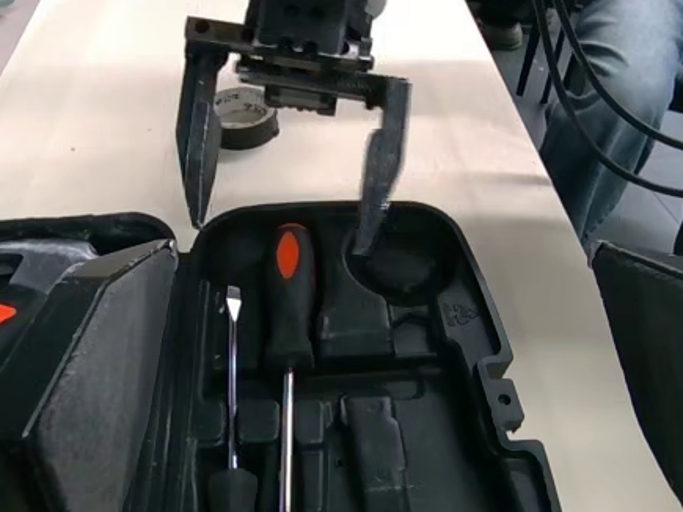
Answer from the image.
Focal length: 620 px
The dark tape roll at pixel (245, 123) and the spot at (544, 495) differ in depth, and the closer of them is the spot at (544, 495).
The spot at (664, 285) and the spot at (66, 19) differ in depth, and the closer of them is the spot at (664, 285).
The spot at (297, 46) and the spot at (2, 225) differ in depth, and the closer of them is the spot at (297, 46).
The spot at (57, 247) and the spot at (537, 193) differ in depth, and the closer of them is the spot at (57, 247).
distance from the dark tape roll at pixel (245, 123) to the spot at (297, 46) is roughly 16.0 centimeters
